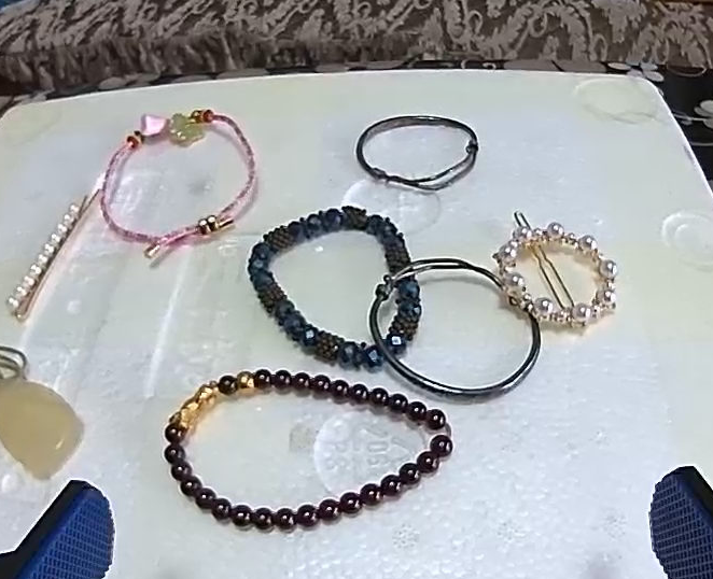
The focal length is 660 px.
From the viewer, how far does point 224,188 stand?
0.254m

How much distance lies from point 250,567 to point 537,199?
161 mm

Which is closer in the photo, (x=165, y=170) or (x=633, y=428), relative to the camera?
(x=633, y=428)

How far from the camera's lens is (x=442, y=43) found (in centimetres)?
76.6

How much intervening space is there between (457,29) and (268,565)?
74.2cm

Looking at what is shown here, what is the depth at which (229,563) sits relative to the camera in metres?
0.155

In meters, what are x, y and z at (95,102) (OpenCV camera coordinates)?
(-0.135, -0.096, 0.315)

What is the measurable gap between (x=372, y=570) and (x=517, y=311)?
9.1cm

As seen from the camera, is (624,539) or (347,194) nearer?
(624,539)

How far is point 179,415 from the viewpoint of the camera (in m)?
0.179

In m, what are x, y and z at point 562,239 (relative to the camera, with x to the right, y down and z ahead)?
(0.069, -0.017, 0.214)

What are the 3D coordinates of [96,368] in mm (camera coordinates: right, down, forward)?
(-83, 25, 200)

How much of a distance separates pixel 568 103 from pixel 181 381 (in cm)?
20.3

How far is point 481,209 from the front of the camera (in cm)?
23.4

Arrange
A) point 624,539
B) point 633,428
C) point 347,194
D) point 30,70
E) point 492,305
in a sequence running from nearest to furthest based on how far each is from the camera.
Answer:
point 624,539 < point 633,428 < point 492,305 < point 347,194 < point 30,70

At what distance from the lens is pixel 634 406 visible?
0.571 feet

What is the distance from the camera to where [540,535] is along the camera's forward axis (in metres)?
0.153

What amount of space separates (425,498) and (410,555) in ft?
0.052

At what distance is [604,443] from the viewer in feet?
0.549

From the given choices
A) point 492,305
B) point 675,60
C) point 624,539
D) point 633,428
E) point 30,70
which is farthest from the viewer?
point 30,70

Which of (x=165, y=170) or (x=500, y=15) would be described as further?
(x=500, y=15)

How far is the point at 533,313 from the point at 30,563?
0.154 metres

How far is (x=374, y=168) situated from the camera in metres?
0.250
